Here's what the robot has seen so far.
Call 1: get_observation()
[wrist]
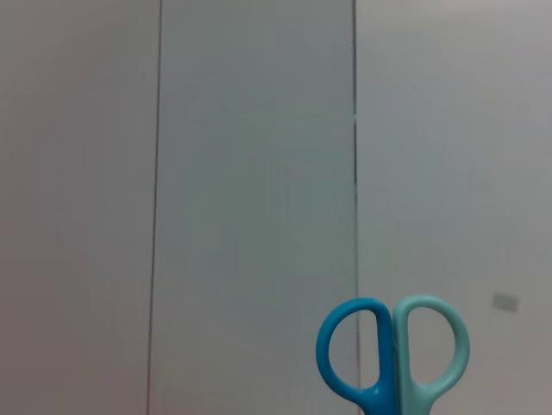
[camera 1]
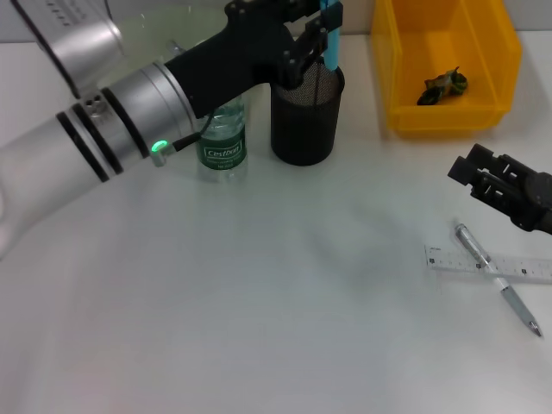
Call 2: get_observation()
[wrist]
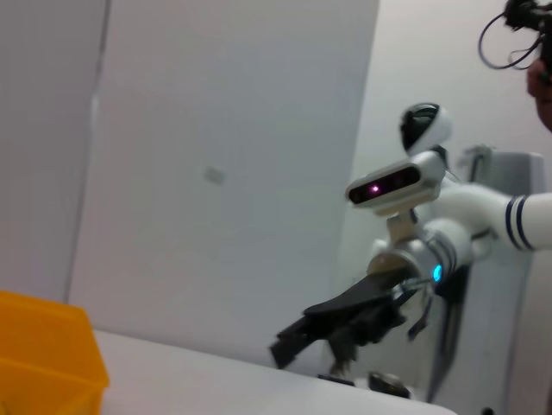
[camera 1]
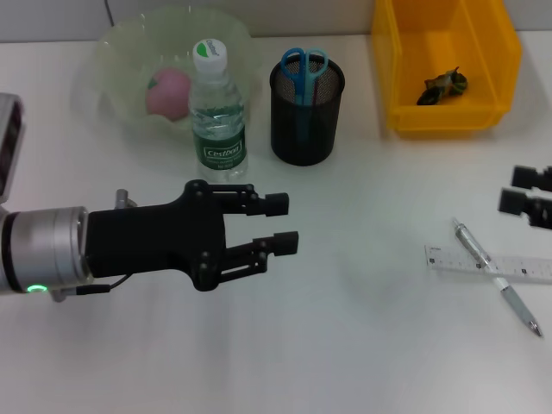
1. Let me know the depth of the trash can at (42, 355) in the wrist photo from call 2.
roughly 47.6 cm
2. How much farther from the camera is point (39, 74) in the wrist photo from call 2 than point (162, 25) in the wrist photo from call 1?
26.1 cm
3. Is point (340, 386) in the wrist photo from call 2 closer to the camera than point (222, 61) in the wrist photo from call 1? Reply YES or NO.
NO
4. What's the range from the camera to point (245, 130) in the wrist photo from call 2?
roughly 78.1 cm
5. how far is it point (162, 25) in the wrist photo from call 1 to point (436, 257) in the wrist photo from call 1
roughly 45.7 cm
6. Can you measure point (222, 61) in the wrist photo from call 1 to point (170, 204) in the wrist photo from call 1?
roughly 18.0 cm
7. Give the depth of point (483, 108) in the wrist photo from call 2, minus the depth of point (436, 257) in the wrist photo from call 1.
162.5 cm
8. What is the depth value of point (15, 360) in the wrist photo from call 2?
roughly 48.0 cm
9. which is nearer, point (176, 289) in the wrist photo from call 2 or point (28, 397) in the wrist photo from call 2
point (28, 397) in the wrist photo from call 2
